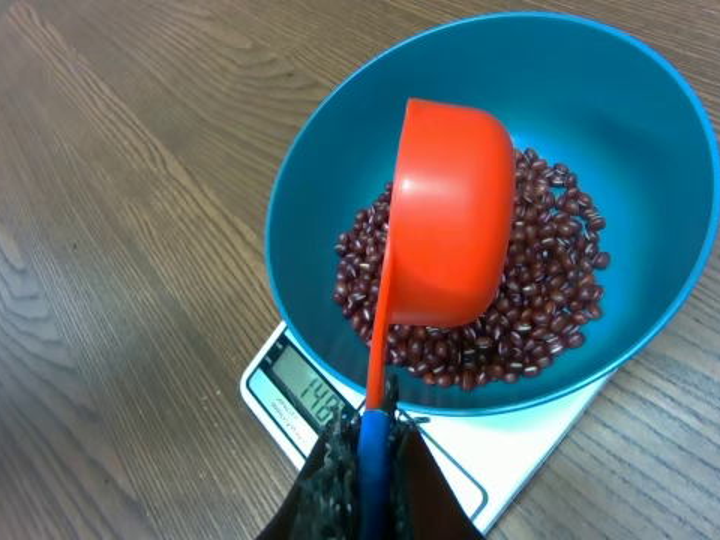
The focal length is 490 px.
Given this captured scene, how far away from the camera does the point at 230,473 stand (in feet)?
0.949

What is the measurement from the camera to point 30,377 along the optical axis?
1.279 ft

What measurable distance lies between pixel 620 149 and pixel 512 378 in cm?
10.9

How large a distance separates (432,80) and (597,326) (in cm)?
13.6

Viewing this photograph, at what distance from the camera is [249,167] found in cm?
38.5

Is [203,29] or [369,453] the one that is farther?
[203,29]

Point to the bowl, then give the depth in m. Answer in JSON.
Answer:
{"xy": [630, 122], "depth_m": 0.191}

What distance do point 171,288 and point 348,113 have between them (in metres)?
0.208

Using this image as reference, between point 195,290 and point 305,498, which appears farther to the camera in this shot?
point 195,290

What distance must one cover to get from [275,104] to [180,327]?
0.635ft

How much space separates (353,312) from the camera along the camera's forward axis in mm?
225

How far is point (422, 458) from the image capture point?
0.242ft

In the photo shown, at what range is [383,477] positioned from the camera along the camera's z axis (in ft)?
0.239

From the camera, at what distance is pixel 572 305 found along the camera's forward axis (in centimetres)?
20.2

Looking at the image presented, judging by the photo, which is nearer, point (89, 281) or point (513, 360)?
point (513, 360)

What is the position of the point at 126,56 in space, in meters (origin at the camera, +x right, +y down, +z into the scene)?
(-0.249, -0.229, 0.531)

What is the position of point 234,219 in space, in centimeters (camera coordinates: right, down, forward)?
(-9.3, -3.8, 36.9)

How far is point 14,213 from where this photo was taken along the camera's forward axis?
19.39 inches
